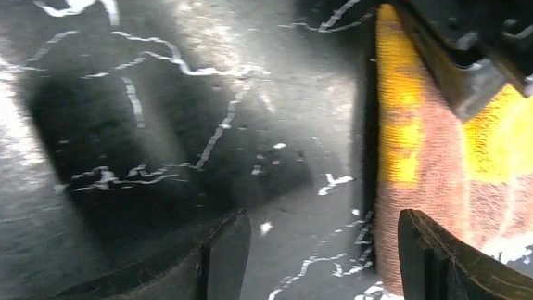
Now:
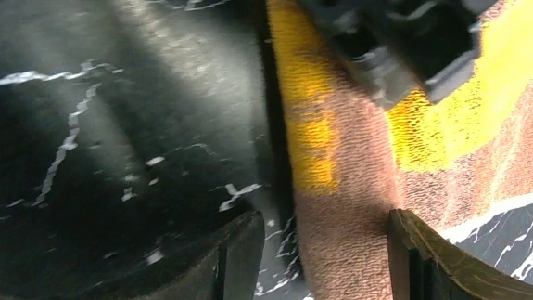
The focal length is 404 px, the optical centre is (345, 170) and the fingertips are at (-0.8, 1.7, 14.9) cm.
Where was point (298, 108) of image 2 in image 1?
[393, 113]
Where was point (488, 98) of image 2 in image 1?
out of view
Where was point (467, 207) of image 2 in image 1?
[522, 223]
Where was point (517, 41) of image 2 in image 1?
out of view
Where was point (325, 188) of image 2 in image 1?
[406, 182]
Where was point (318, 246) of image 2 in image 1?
[393, 234]
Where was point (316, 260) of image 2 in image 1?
[389, 246]
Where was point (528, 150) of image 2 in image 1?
out of view
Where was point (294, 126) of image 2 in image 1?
[387, 128]
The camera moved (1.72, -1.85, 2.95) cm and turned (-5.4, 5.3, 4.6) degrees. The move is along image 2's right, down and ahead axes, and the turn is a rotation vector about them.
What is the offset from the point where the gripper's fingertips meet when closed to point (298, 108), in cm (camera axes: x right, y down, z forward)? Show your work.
Match in image 1: (393, 113)
Lens distortion: small
With the camera's turn undone = (393, 113) rotated by (5.4, -5.3, -4.6) degrees = (350, 72)
Disparity in x = 350 - 298 = 52 px
Pixels from centre = 350 - 345 = 5 px
Depth = (focal length * move right - pixels from centre * move ahead) / disparity = (404 * 1.72 - 5 * 2.95) / 52 = (694.88 - 14.75) / 52 = 680.13 / 52 = 13.1 cm
Right of the camera = (x - centre x) * depth / focal length = (298 - 345) * 13.1 / 404 = -1.5 cm
Down from the camera = (y - centre y) * depth / focal length = (108 - 170) * 13.1 / 404 = -2.0 cm
Offset = (right, down, depth) - fingertips = (-1.5, -2.0, 13.1) - (-0.8, 1.7, 14.9) = (-0.7, -3.7, -1.8) cm
Between the fingers? no
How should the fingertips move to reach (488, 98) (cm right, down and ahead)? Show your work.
Match in image 1: out of view, so can't triangulate
Estimated depth: about 18.8 cm
Right of the camera = (x - centre x) * depth / focal length = (488 - 345) * 18.8 / 404 = 6.7 cm
Down from the camera = (y - centre y) * depth / focal length = (98 - 170) * 18.8 / 404 = -3.4 cm
Offset = (right, down, depth) - fingertips = (6.7, -3.4, 18.8) - (-0.8, 1.7, 14.9) = (7.5, -5.1, 3.9) cm
Between the fingers? no
